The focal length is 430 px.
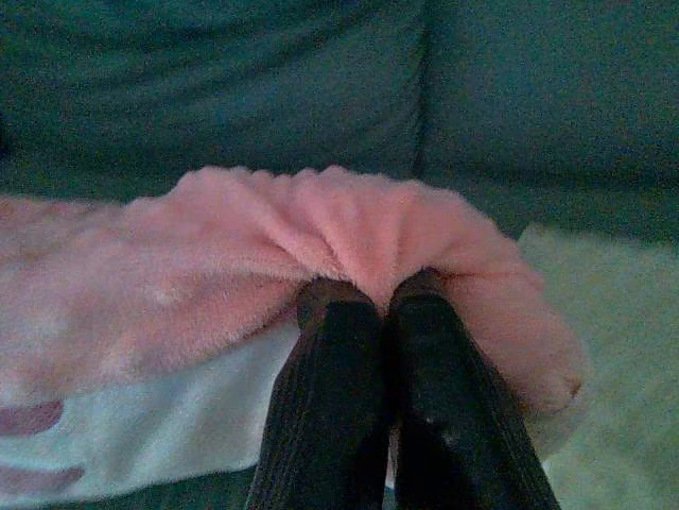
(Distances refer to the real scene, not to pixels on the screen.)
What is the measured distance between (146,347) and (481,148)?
394 mm

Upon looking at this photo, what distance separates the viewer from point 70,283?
10.6 cm

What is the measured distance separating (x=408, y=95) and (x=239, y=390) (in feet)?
1.226

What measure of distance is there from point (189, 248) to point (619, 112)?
1.370 ft

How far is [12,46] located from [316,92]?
283mm

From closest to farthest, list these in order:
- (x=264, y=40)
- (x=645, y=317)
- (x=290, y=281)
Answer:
(x=290, y=281) < (x=645, y=317) < (x=264, y=40)

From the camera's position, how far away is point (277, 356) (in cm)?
10.0

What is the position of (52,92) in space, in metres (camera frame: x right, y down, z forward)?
(-0.274, -0.150, 0.401)

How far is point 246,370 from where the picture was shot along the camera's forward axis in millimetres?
99

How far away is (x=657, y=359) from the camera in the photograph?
0.846ft

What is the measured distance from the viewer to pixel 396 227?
9.7cm

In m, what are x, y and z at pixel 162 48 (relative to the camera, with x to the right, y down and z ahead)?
(-0.156, -0.178, 0.371)

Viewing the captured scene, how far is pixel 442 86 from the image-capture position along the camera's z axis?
0.414 metres

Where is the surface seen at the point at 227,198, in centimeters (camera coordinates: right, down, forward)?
(-3.1, -1.4, 11.6)

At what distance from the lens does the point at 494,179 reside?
43.1cm

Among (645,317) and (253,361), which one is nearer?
(253,361)

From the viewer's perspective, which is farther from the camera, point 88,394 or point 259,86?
point 259,86

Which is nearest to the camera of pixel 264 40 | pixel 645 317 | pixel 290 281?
pixel 290 281

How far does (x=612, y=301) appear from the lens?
29.1cm

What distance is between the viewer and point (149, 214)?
0.416 ft

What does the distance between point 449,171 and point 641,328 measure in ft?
0.756

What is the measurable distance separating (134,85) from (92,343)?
0.364 metres

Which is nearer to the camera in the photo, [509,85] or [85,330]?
[85,330]
